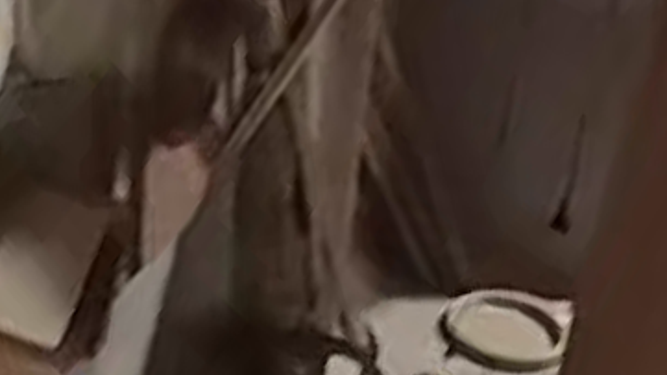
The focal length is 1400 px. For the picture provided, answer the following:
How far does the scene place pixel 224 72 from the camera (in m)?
2.05

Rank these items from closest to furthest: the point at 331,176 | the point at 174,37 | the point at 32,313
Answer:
the point at 32,313
the point at 174,37
the point at 331,176

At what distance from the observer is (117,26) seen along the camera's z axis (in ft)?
5.46

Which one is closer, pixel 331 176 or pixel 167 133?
pixel 167 133

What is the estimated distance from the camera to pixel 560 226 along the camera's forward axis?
236.4 cm

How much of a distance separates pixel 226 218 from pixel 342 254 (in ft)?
1.11

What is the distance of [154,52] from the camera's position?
1821mm

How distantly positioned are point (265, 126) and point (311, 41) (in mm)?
152

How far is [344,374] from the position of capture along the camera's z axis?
2.34 meters

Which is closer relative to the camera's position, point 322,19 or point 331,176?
point 322,19

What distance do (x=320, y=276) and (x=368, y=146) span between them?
0.24 metres

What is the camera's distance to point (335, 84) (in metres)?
2.31

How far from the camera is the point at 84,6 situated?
153.6 centimetres

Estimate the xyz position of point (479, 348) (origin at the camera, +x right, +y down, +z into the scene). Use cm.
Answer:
(25.5, 28.1, 244.6)

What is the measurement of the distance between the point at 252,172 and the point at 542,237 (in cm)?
51.8

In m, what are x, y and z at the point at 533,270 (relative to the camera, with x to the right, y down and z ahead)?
(0.346, 0.145, 2.444)

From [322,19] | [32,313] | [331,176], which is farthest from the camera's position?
[331,176]

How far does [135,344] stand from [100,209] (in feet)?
1.39

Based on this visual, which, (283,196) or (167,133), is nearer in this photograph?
(167,133)

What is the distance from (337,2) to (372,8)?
6.8cm

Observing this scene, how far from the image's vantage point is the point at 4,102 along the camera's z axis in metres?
1.33

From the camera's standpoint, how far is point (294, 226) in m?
2.38

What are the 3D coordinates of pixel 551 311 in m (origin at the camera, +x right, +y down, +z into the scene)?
(0.383, 0.218, 2.474)
